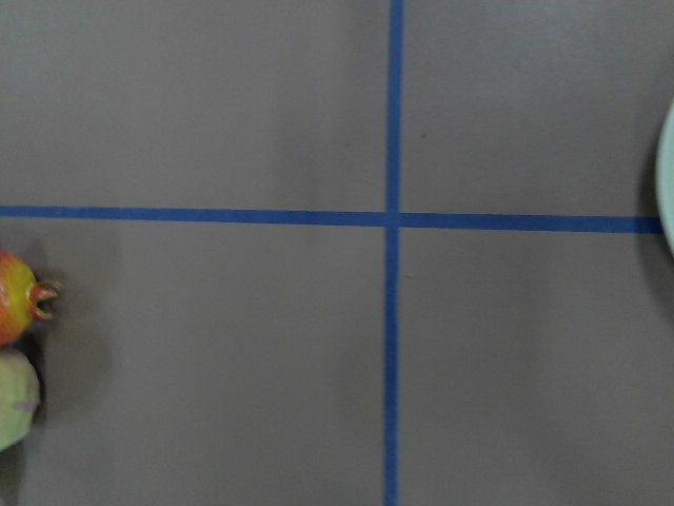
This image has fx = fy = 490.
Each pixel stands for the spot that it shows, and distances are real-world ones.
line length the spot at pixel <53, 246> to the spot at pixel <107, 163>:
9 cm
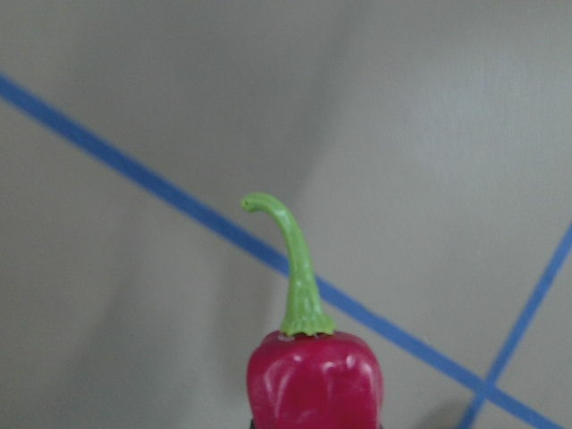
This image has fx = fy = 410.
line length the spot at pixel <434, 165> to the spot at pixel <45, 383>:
25 cm
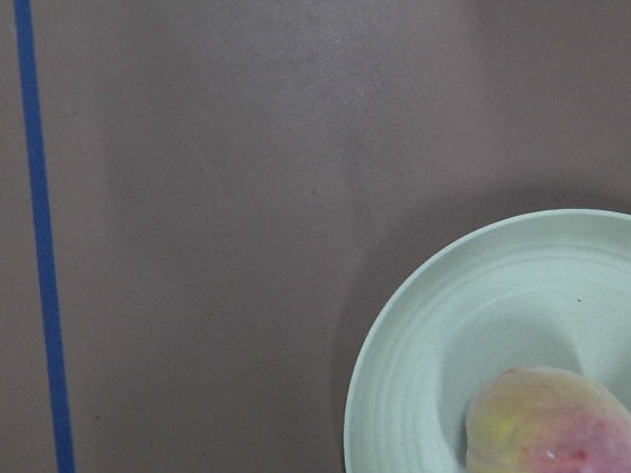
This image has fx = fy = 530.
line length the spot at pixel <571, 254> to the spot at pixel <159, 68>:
25 cm
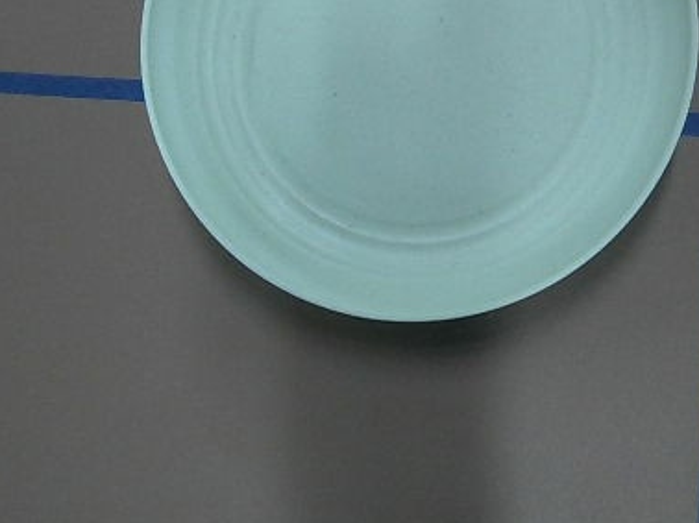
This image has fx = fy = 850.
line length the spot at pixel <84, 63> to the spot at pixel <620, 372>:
28 cm
